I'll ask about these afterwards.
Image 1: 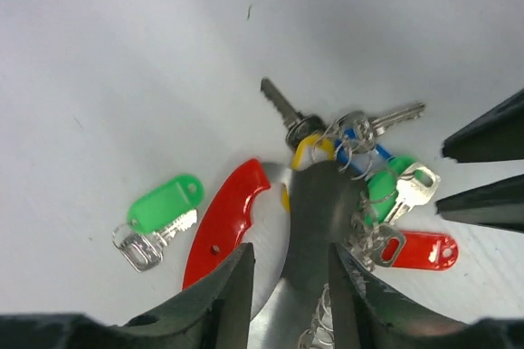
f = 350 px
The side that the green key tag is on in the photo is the left.
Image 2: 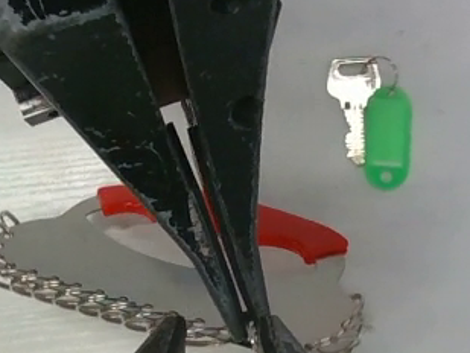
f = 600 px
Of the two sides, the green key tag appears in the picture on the right.
